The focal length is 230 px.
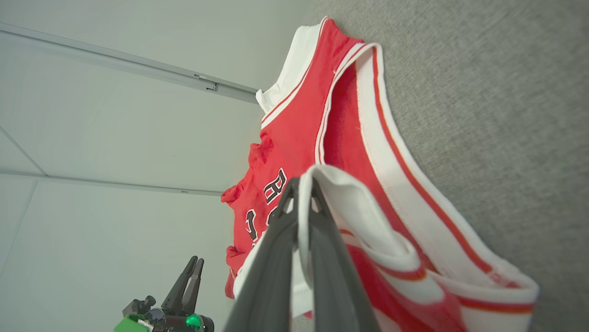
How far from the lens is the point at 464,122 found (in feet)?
0.300

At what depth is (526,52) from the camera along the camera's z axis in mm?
75

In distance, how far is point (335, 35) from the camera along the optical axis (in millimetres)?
172

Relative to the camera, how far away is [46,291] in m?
0.855

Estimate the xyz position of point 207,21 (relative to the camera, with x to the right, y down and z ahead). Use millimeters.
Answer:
(-216, -361, 558)

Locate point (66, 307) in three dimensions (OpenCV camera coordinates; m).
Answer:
(-0.922, 0.578, 0.861)

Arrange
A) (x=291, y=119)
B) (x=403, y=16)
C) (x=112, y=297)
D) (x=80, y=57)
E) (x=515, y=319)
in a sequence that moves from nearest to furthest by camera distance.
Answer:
(x=515, y=319)
(x=403, y=16)
(x=291, y=119)
(x=80, y=57)
(x=112, y=297)

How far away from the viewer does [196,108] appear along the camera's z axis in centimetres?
81.2

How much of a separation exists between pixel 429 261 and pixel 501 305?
0.094 feet

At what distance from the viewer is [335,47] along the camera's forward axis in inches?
6.59

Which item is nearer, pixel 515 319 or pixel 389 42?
pixel 515 319

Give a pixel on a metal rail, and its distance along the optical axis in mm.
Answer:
(138,62), 636 mm

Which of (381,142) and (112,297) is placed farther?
(112,297)

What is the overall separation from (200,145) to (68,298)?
82.5cm

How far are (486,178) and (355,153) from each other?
0.229 ft

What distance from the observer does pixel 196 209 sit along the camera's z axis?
128.6 cm

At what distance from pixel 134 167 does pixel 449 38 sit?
1273mm

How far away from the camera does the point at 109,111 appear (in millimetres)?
768
